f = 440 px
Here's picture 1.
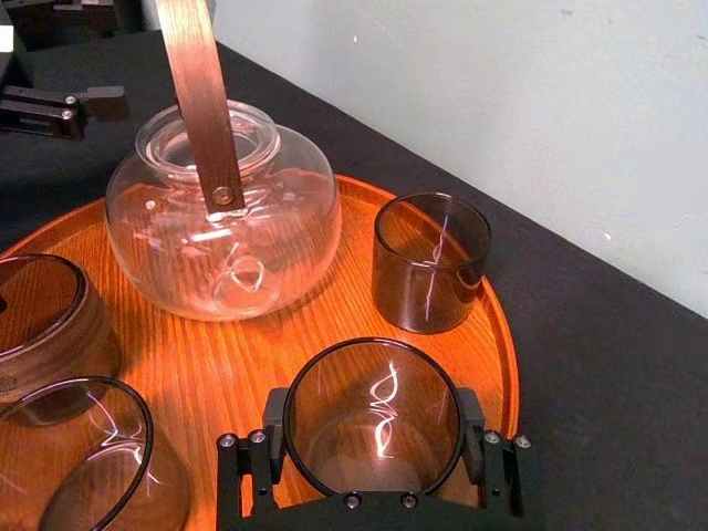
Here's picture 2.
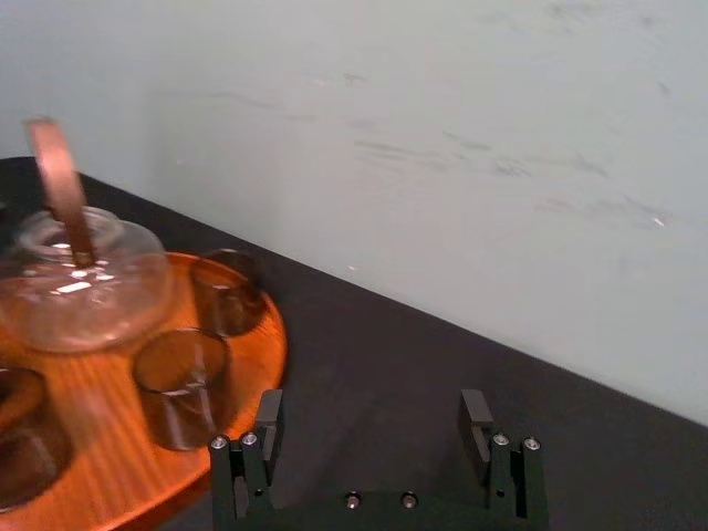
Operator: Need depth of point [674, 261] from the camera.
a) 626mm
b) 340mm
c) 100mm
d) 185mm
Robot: b
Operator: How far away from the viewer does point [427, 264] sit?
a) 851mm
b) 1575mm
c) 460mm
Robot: c
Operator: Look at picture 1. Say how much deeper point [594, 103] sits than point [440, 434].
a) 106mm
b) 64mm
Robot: a
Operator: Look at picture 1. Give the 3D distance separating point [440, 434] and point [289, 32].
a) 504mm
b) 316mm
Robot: a
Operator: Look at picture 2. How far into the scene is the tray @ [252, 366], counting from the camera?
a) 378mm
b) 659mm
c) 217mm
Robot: a
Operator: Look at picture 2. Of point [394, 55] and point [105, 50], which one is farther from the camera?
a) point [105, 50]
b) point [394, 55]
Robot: a
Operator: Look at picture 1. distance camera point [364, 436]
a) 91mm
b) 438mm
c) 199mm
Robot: c
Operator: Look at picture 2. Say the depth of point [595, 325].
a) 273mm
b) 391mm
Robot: b
